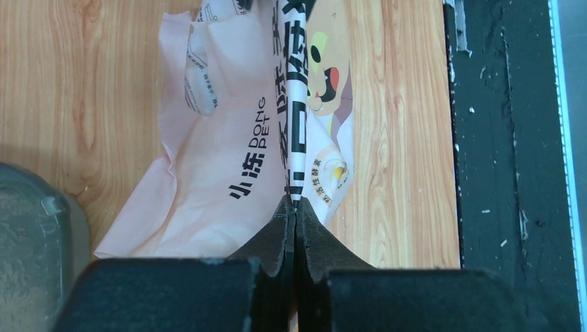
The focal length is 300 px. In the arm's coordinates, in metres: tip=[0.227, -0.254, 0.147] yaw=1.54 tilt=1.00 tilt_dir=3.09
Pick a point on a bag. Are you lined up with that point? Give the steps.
Bag: at (255, 107)
Where the gripper would land if it went straight down: (290, 202)
Offset right in the picture ≈ -0.024 m
Offset up in the picture ≈ 0.055 m
Picture right, in the arm's axes = (cos(yaw), sin(yaw)) = (cos(1.54), sin(1.54)) = (0.031, 1.000)
Picture up, in the arm's axes = (-sin(yaw), cos(yaw)) = (-1.000, 0.031)
Move = offset right × picture right + offset up × picture up = -0.024 × (0.031, 1.000) + 0.055 × (-1.000, 0.031) = (-0.056, -0.022) m
New position = tip + move = (0.227, -0.254) + (-0.056, -0.022) = (0.171, -0.276) m
Length of the move = √((-0.056)² + (-0.022)²) = 0.060 m
Lined up (within 0.02 m)? 0.060 ≥ 0.02, so no
